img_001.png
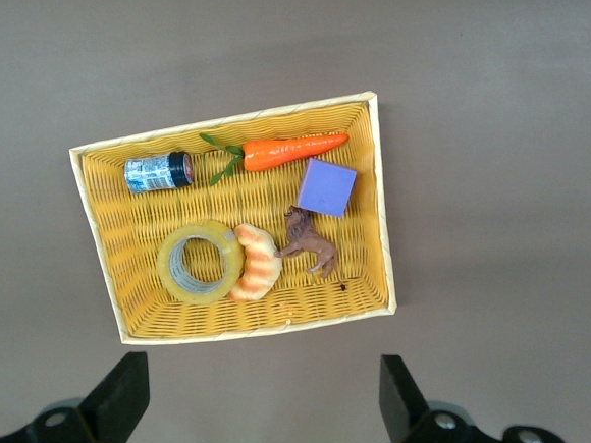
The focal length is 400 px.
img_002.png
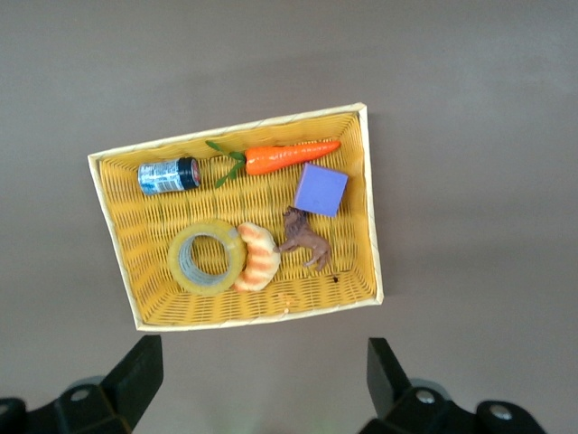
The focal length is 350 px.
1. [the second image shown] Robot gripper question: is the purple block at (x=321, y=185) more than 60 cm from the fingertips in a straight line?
nope
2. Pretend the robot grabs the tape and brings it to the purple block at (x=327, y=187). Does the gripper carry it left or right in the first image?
right
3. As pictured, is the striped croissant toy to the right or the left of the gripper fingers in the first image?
left
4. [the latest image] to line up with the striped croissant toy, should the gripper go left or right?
left
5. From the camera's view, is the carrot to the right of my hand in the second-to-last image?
nope
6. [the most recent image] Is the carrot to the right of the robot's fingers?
nope
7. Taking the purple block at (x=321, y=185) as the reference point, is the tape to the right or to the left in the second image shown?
left
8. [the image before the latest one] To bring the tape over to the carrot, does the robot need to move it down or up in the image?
up
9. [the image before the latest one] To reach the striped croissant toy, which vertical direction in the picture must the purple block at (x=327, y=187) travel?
down
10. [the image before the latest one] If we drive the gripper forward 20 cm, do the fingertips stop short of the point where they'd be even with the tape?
yep
